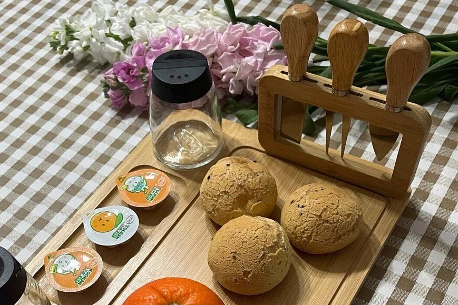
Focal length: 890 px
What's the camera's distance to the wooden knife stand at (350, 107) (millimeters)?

Roughly 680 mm

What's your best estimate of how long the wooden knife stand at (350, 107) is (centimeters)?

Roughly 13.6 cm

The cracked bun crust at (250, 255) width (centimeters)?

Roughly 6.2 cm

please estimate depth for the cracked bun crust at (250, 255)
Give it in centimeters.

Roughly 65.9 cm

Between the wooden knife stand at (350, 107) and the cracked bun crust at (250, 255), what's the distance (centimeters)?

Roughly 13.9 cm

